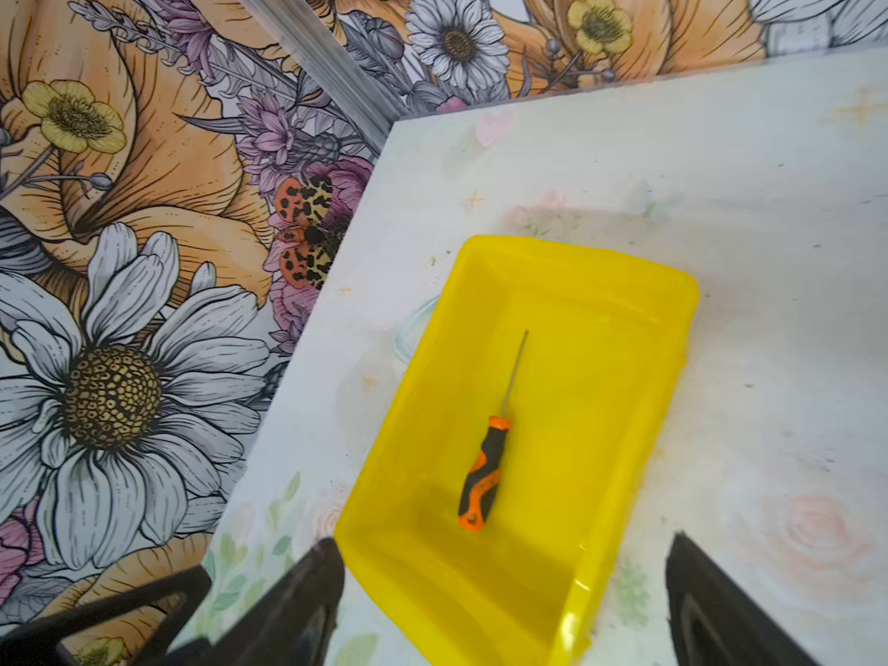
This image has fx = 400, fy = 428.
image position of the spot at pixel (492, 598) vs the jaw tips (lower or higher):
lower
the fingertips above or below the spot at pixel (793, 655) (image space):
above
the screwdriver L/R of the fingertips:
left
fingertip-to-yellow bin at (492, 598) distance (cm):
23.0
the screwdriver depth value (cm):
29.9
